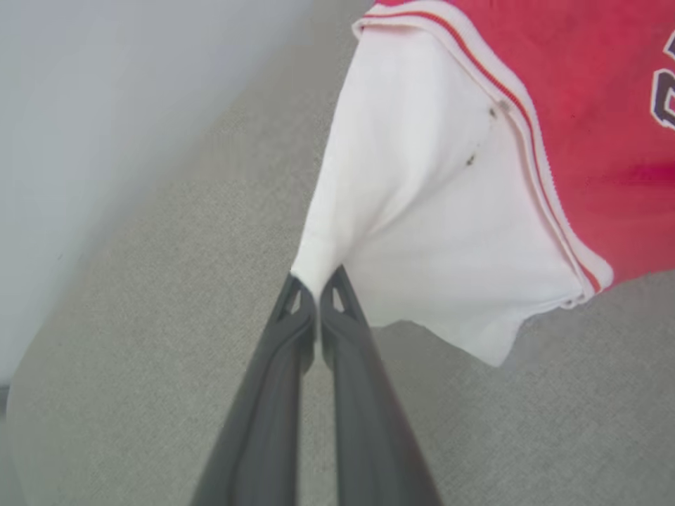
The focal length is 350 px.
<question>Estimate the true distance between point [187, 223] and point [109, 186].</question>
<answer>23.2 cm</answer>
<question>How far is point [53, 241] from me, looking through this camera?</question>
<answer>46.8 cm</answer>
<question>How far does point [166, 270] lie from the point of view of this shot?</question>
<answer>32.4 cm</answer>
<question>Work out how far point [131, 205] is from point [53, 241].</question>
<answer>11.3 cm</answer>
<question>So how far away from us is point [131, 205] in this picture?</question>
<answer>51.3 cm</answer>
<question>In this picture, how far from the camera is point [187, 223]?</question>
<answer>33.2 cm</answer>
